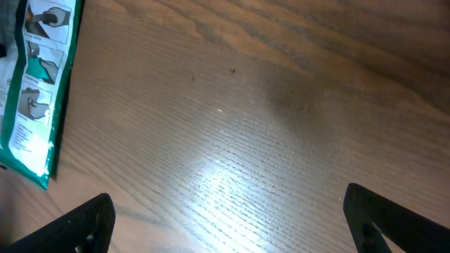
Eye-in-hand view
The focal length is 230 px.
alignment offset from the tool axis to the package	left 21.1 cm, up 3.0 cm
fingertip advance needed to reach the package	18.8 cm
